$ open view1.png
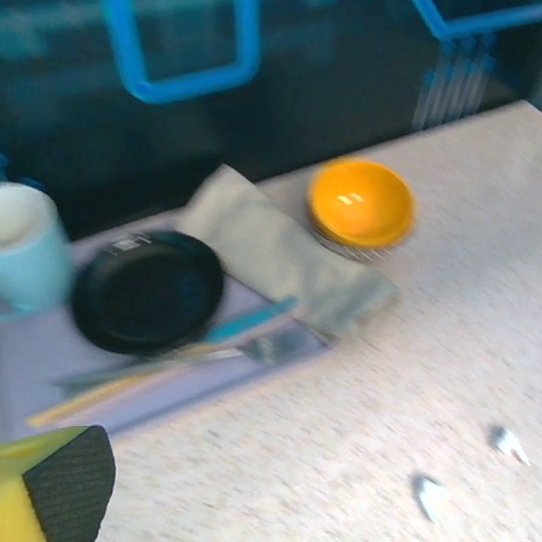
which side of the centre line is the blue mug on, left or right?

left

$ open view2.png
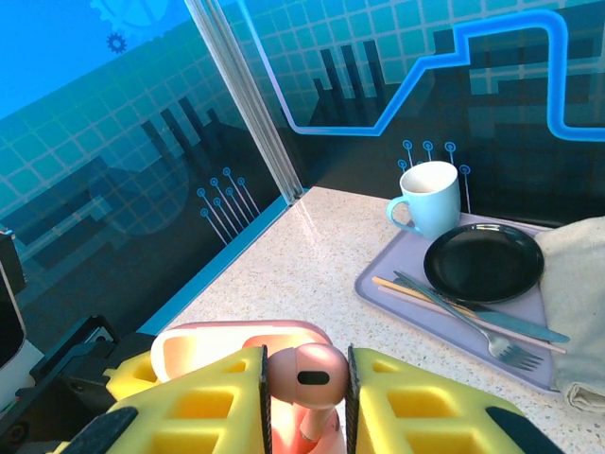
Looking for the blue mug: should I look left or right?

right

